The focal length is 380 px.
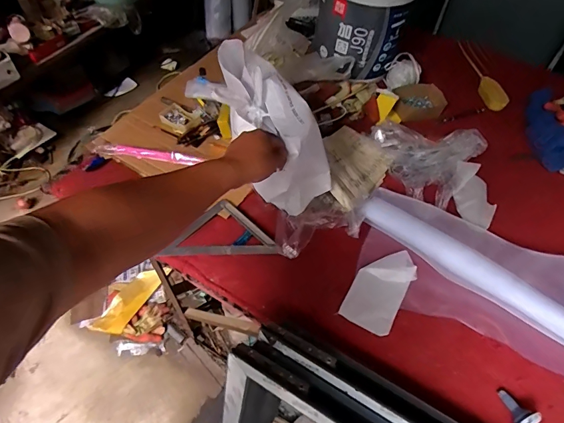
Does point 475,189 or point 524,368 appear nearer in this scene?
point 524,368

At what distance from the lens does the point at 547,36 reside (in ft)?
7.023

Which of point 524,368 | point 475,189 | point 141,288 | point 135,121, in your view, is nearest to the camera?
point 524,368

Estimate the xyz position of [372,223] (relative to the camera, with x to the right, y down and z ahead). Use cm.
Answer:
(20.5, 2.8, 85.4)

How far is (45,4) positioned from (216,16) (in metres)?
0.966

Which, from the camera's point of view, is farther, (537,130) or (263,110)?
(537,130)

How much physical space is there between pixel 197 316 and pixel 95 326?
567mm

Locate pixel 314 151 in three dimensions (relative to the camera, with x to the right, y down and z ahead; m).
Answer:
(0.063, -0.118, 0.739)

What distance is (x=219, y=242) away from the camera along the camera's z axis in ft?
2.840

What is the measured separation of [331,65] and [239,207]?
0.497 meters

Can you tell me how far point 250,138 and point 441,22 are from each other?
7.349 ft

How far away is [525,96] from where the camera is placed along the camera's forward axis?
1206mm

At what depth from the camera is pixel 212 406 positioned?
1.383 m

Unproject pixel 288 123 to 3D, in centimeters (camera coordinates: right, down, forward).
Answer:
(1.3, -16.7, 71.7)

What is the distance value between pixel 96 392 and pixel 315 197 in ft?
3.878

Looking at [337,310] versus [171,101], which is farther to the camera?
[171,101]

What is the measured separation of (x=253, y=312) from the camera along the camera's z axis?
0.784 metres

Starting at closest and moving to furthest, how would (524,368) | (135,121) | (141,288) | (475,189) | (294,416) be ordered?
(524,368) < (475,189) < (135,121) < (294,416) < (141,288)

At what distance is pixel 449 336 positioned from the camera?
75.3 cm

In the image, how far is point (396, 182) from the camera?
0.976m

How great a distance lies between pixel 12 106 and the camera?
7.136ft

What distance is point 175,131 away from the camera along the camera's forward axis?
1023 millimetres

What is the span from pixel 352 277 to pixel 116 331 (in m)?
1.138
